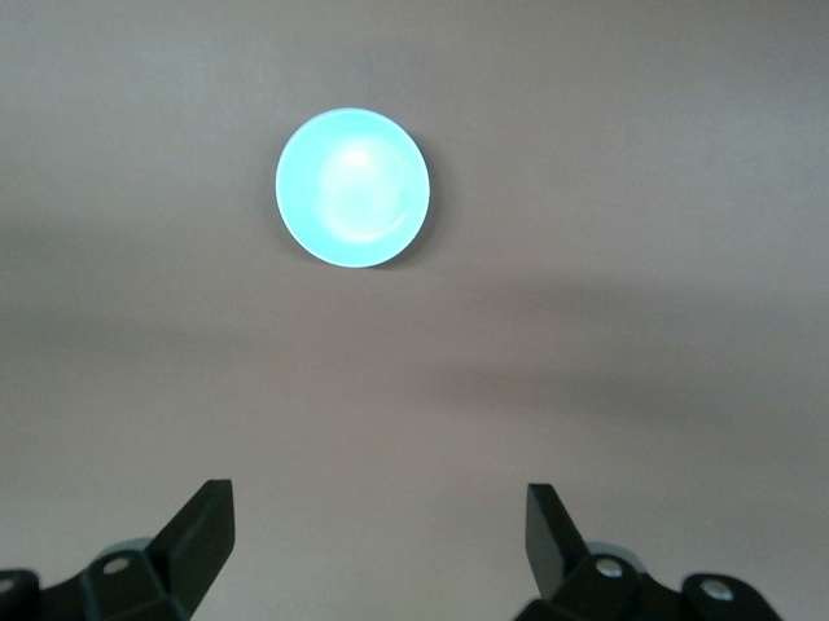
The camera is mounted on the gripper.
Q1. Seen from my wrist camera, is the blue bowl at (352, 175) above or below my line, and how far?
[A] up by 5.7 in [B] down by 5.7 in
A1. A

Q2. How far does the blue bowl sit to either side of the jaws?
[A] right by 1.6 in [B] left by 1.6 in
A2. B

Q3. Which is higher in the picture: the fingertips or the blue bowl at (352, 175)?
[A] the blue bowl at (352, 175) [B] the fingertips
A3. A

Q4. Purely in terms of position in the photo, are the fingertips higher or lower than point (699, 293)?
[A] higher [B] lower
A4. B

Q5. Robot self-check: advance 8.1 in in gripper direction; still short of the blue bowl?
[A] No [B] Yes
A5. B

